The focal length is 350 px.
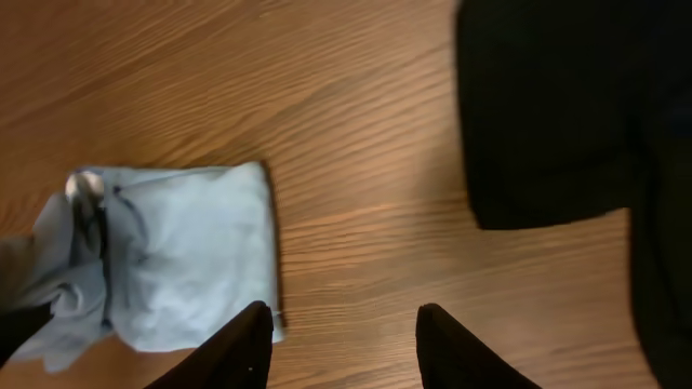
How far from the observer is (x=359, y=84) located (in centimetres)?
31.3

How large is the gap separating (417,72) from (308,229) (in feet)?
0.58

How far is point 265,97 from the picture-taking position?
13.29 inches

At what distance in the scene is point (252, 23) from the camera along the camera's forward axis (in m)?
0.33

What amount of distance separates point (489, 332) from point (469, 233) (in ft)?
0.32

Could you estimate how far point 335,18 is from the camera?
1.009ft

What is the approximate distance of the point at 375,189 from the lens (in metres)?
0.33

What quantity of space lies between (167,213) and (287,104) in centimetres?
18.7

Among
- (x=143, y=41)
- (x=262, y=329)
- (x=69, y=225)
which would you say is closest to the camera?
(x=262, y=329)

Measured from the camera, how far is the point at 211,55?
344 millimetres

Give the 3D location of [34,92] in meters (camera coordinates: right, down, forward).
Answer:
(-0.365, -0.119, 0.411)

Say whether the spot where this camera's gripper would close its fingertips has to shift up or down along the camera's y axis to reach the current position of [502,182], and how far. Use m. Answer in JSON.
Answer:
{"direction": "up", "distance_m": 0.044}

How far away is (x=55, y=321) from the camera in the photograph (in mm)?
322

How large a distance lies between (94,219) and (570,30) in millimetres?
489

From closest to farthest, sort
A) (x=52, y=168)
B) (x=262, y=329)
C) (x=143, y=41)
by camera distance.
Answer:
(x=262, y=329) → (x=143, y=41) → (x=52, y=168)

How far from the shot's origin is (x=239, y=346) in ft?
0.23

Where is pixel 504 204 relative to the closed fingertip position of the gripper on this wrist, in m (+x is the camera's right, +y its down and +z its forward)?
(0.137, -0.025, 0.201)

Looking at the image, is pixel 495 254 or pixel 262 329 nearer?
pixel 262 329

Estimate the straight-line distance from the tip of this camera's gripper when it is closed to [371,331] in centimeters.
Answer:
28.1

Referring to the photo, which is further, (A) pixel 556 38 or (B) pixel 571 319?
(B) pixel 571 319

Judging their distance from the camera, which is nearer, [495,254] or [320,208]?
[495,254]

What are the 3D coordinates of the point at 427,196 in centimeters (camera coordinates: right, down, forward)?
(7.6, 0.3, 31.5)

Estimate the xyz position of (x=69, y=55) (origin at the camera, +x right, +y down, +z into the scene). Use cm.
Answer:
(-30.5, -15.4, 38.8)

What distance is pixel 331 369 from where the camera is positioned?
37.4cm

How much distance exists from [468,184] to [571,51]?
125 millimetres

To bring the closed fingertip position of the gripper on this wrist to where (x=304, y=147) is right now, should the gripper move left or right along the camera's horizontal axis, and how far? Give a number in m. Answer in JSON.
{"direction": "left", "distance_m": 0.037}

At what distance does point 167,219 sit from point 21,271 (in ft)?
0.42
